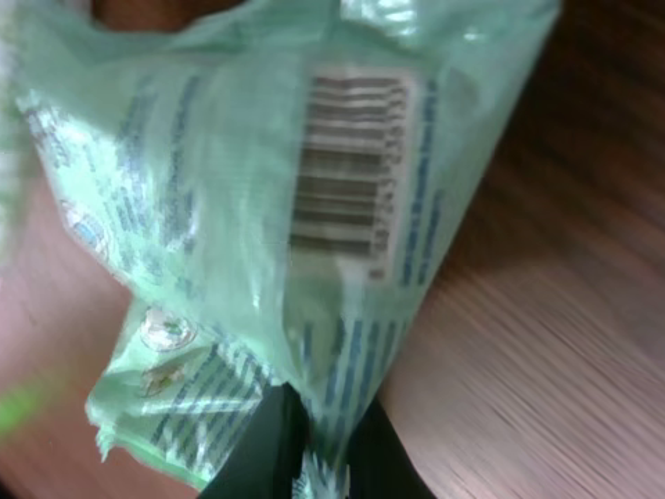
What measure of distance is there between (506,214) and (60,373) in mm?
183

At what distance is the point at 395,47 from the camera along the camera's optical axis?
0.082m

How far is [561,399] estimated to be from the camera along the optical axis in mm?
97

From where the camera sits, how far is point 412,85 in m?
0.076

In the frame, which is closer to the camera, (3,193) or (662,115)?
(662,115)

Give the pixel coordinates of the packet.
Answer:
(276,221)

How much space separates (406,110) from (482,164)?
0.064ft

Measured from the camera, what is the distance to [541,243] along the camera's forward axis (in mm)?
88

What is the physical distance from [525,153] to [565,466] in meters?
0.071

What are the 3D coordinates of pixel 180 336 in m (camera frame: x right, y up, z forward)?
(-0.044, -0.025, 0.130)

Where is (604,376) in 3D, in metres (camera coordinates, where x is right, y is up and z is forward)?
(0.055, -0.025, 0.092)

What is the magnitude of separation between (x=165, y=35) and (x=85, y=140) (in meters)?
0.035

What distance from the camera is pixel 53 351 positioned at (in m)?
0.177

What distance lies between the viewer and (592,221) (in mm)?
83

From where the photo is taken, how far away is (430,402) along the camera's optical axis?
11.1 cm

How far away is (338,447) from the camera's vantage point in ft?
0.261
